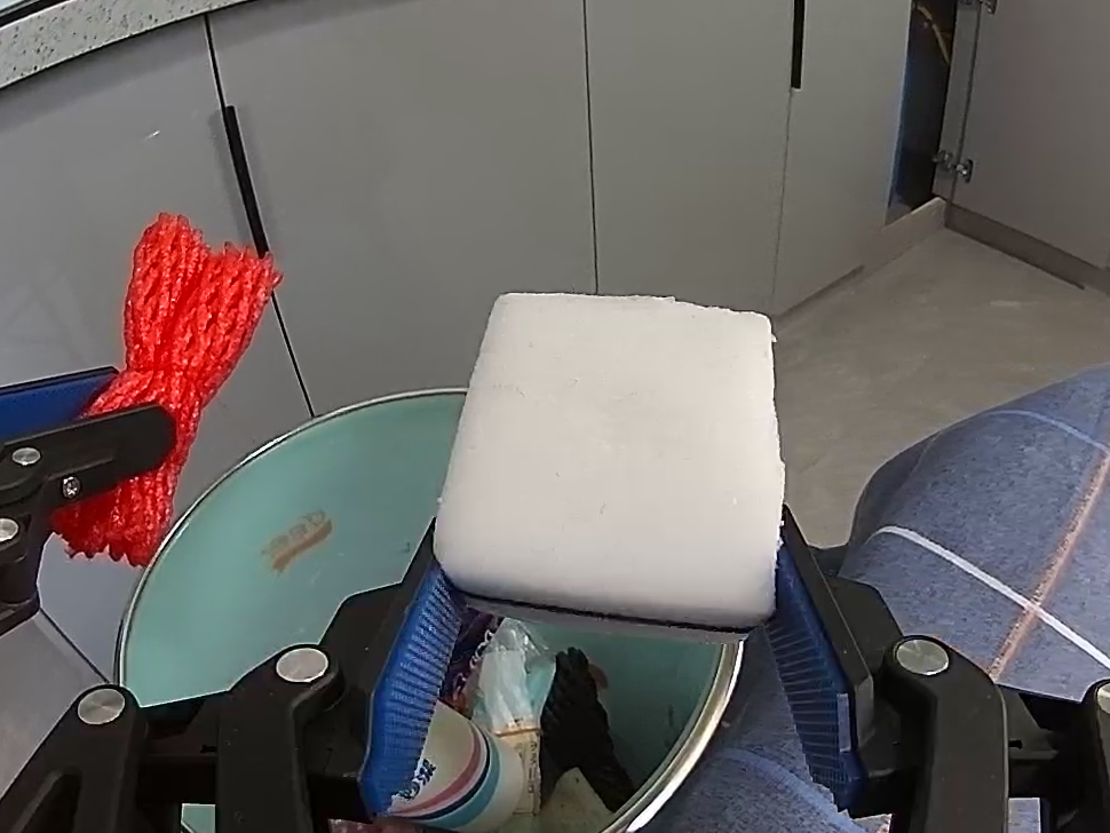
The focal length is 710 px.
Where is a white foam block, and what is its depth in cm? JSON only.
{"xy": [613, 481], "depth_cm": 10.9}
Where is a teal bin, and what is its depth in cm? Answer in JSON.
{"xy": [322, 517], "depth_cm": 30.6}
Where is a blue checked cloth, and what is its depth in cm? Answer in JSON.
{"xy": [1071, 538], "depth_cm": 19.6}
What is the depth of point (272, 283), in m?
0.206
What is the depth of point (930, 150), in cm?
164.7
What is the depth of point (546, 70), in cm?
70.6
